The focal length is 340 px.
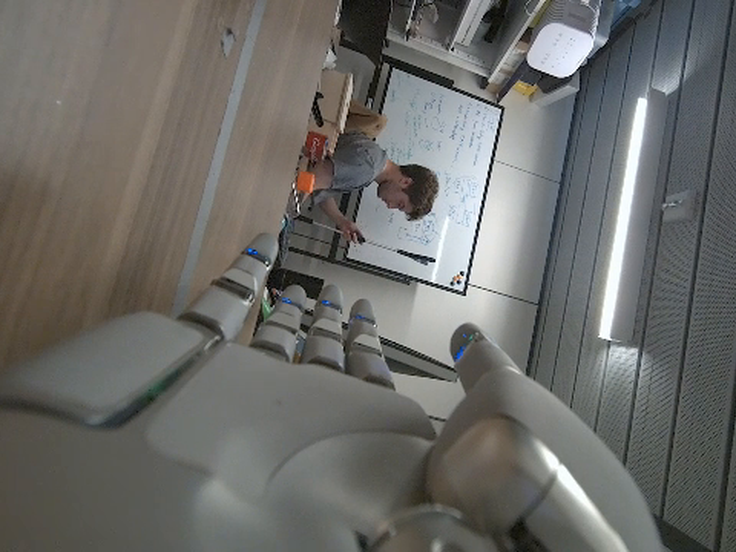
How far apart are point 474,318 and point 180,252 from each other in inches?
91.68

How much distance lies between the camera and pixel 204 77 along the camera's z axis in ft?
0.705

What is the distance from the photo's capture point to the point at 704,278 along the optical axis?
52.42 inches

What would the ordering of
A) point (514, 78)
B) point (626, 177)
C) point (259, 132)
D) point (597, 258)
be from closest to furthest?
point (259, 132)
point (626, 177)
point (597, 258)
point (514, 78)

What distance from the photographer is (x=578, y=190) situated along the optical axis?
2268mm

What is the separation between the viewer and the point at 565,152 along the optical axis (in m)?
2.531

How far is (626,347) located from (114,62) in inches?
82.14

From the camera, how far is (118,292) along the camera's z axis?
0.602 ft

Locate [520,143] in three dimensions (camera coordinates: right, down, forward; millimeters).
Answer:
(1160, -921, 2504)

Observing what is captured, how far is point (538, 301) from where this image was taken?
242.2 centimetres

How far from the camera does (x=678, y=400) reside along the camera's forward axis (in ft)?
4.336

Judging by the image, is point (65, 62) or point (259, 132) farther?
point (259, 132)

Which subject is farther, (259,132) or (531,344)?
(531,344)

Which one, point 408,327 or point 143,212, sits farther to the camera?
point 408,327

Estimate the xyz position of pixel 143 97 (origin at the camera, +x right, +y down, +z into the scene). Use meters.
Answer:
(-0.103, -0.076, 0.168)

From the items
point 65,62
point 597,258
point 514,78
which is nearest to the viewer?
point 65,62

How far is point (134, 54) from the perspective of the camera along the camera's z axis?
0.155 metres

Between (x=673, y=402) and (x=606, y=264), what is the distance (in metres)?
0.782

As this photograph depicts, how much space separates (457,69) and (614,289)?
5.572ft

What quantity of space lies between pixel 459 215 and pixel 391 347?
1.642 meters

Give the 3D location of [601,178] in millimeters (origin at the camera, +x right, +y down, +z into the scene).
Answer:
(1506, -575, 2087)

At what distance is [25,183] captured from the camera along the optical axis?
0.401ft

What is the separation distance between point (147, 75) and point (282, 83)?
0.221 meters
